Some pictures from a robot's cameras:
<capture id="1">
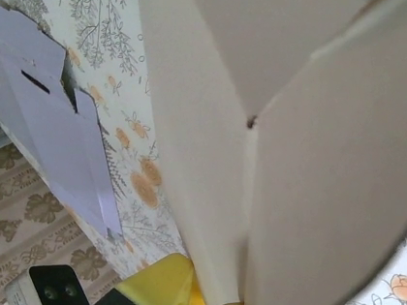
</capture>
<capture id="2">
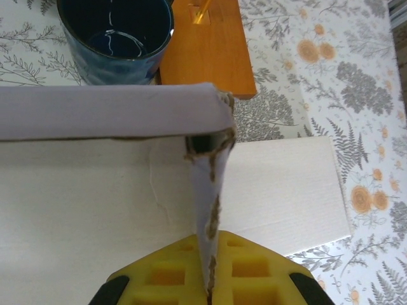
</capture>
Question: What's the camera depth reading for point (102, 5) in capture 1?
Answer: 26.1 centimetres

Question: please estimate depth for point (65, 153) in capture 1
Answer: 47.0 centimetres

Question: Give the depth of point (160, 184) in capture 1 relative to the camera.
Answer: 33.5 centimetres

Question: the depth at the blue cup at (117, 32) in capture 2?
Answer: 25.8 centimetres

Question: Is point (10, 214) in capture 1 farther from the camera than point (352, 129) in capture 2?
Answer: Yes

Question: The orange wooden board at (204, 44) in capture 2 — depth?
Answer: 29.8 centimetres

